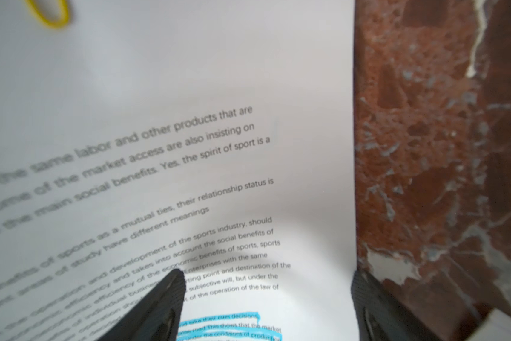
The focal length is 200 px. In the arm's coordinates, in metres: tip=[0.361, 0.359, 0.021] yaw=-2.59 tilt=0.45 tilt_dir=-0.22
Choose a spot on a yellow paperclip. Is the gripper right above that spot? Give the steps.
Yellow paperclip: at (59, 23)
Spot straight below the gripper: (273, 268)
Error right in the picture ≈ -0.060 m
Error up in the picture ≈ 0.097 m
Picture right, in the arm's axes = (cos(yaw), sin(yaw)) = (cos(-2.59), sin(-2.59)) = (-0.852, -0.524)
Picture up, in the arm's axes = (-sin(yaw), cos(yaw)) = (0.524, -0.852)
Move = error right × picture right + error up × picture up = -0.060 × (-0.852, -0.524) + 0.097 × (0.524, -0.852) = (0.102, -0.051) m
New position = tip + move = (0.361, 0.359) + (0.102, -0.051) = (0.463, 0.308) m
Distance to move = √(0.102² + (-0.051)²) = 0.114 m
Lined up (within 0.02 m)? 0.114 ≥ 0.02, so no
